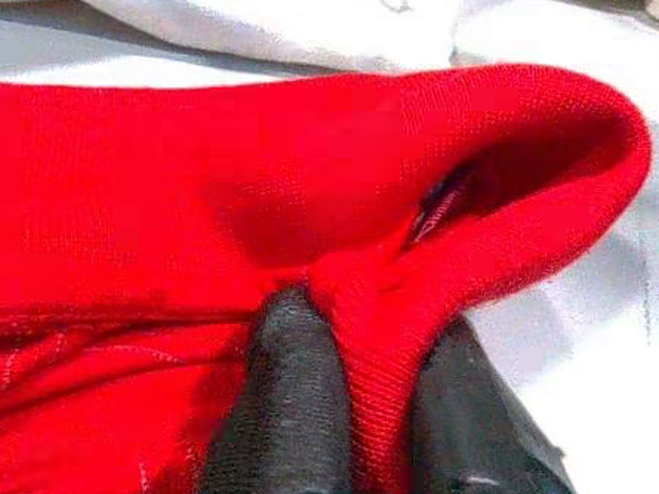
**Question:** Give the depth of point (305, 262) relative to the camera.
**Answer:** 10.0 cm.

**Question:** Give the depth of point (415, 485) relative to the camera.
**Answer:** 6.1 cm.

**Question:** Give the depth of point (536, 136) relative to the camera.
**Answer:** 9.4 cm.

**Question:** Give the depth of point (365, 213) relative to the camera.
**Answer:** 9.4 cm.

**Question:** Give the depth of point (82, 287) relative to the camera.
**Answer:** 9.1 cm.

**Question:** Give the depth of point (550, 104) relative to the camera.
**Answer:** 8.9 cm.

